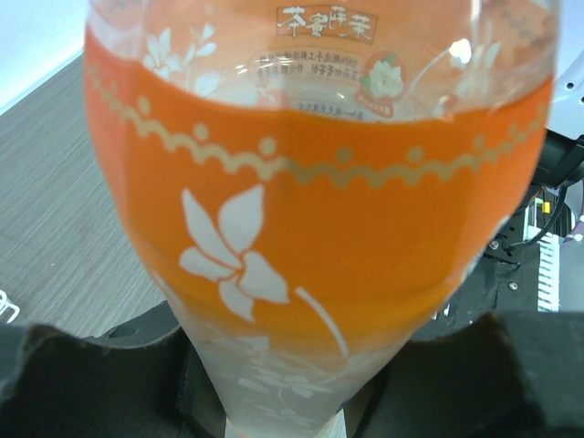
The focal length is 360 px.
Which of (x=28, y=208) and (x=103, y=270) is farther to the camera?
(x=28, y=208)

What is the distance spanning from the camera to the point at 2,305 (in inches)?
14.83

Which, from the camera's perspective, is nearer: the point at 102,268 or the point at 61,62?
the point at 102,268

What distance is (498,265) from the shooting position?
0.439m

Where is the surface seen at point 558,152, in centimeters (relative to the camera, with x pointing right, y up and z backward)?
(27.1, 6.9, -36.1)

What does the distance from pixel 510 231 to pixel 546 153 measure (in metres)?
0.129

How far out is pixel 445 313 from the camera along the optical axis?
1.321 feet

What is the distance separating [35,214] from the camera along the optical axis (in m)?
0.461

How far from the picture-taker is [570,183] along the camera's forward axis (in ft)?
1.264

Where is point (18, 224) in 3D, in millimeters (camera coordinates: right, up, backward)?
(-350, -4, -453)

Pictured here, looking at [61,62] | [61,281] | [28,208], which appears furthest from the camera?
[61,62]

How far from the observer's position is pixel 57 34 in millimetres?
643

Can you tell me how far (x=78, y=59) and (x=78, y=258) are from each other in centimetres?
42.9

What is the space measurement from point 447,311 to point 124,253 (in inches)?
15.21

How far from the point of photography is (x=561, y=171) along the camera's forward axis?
14.48 inches

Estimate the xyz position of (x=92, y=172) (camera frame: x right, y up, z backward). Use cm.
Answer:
(-28.3, 6.9, -50.3)

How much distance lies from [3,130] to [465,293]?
698 millimetres

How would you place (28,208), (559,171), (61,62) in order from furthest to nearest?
1. (61,62)
2. (28,208)
3. (559,171)

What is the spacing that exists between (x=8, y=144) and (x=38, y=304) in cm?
28.3

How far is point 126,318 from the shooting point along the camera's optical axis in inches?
15.34

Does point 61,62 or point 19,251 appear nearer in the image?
point 19,251

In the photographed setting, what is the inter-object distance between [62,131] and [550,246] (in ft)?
2.343

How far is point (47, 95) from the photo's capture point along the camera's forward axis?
23.33 inches
